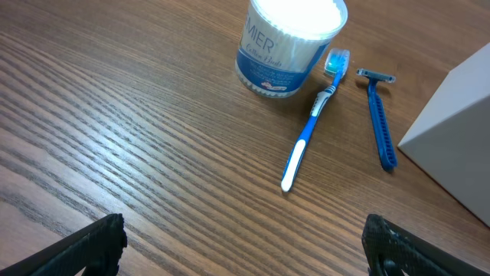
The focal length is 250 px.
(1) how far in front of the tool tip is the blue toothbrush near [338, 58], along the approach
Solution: 0.223 metres.
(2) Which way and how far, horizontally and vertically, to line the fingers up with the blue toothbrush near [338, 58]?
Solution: 0.105 metres right and 0.030 metres up.
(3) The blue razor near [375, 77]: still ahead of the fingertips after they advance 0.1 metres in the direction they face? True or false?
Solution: True.
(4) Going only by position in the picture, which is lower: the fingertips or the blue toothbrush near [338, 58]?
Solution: The fingertips.
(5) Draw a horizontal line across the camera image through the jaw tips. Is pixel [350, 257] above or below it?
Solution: Below.
